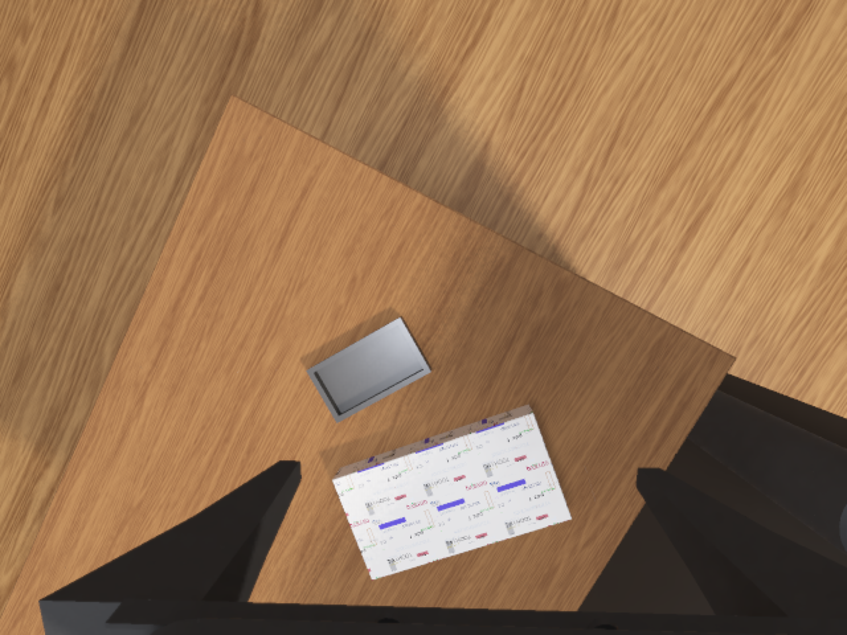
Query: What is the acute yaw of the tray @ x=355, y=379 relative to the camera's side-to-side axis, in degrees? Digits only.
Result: 30
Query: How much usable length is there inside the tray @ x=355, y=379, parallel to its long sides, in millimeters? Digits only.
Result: 94
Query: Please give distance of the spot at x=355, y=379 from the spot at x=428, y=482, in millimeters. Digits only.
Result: 119
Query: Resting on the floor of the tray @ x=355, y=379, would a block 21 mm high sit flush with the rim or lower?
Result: No
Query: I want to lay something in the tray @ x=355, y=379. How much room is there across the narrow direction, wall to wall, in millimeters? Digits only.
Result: 48
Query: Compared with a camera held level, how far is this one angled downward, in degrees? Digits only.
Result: 83
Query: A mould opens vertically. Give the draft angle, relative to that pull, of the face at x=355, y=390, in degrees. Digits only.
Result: 90
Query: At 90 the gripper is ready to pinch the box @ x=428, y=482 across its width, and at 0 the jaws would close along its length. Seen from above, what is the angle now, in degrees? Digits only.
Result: 21
